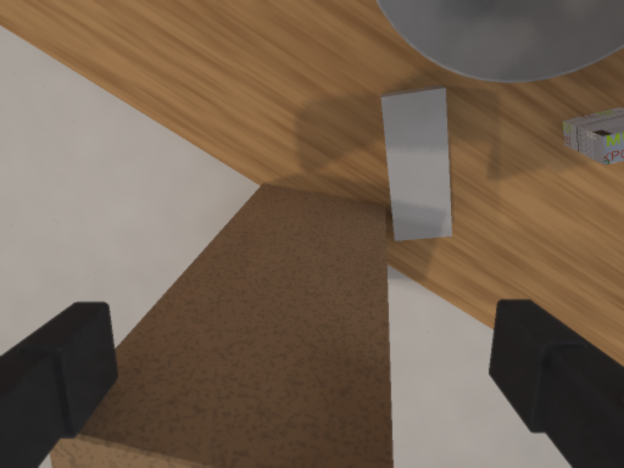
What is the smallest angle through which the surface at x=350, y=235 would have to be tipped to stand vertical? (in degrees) 0°
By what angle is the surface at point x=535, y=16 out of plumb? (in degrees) 43°
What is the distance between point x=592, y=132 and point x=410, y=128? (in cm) 9.2 cm
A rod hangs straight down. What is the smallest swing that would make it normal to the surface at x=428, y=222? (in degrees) 0°
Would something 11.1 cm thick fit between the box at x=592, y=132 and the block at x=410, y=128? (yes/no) no
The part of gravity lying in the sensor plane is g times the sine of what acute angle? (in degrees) 24°
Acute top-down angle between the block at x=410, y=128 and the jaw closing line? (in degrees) 81°
